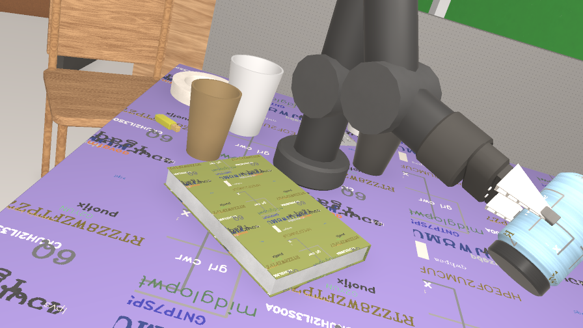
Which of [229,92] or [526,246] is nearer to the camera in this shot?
[526,246]

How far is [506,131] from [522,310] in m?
0.789

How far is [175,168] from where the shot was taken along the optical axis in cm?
62.1

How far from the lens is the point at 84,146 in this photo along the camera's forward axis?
25.86 inches

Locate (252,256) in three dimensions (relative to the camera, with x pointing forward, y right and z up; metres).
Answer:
(0.520, -0.039, -0.092)

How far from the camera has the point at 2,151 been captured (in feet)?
7.100

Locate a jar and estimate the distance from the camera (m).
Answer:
(542, 243), 0.500 m

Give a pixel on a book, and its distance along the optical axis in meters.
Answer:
(266, 221), 0.575 meters

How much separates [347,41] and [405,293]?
12.11 inches

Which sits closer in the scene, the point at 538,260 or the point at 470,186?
the point at 538,260

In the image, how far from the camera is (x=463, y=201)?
2.686 feet

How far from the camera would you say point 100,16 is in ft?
6.131

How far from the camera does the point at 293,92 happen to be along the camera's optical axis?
69.9cm

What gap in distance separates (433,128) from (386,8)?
146mm

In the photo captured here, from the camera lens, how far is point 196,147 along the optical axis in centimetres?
69.7

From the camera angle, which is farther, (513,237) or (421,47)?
(421,47)

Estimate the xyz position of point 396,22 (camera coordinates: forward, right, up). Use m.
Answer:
(0.584, 0.118, 0.158)

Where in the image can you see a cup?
[210, 117]

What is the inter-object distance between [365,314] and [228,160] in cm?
26.9

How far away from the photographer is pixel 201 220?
0.580 metres

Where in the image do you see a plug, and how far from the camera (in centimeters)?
(167,122), 75.8 centimeters
